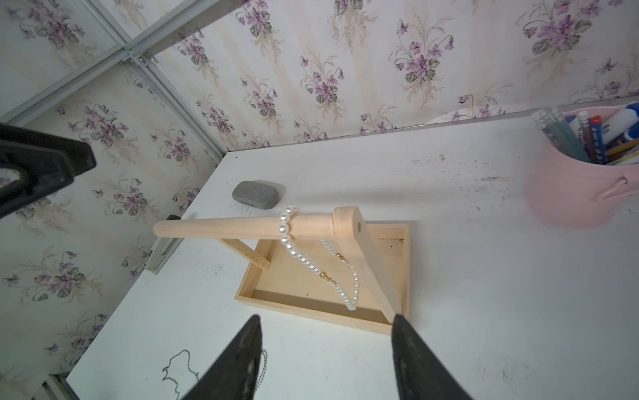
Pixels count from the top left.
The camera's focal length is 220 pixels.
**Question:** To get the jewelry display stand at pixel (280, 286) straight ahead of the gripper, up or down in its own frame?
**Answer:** down

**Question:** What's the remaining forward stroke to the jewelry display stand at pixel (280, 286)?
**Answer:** 25.3cm

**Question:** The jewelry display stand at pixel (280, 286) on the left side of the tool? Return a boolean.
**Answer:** true

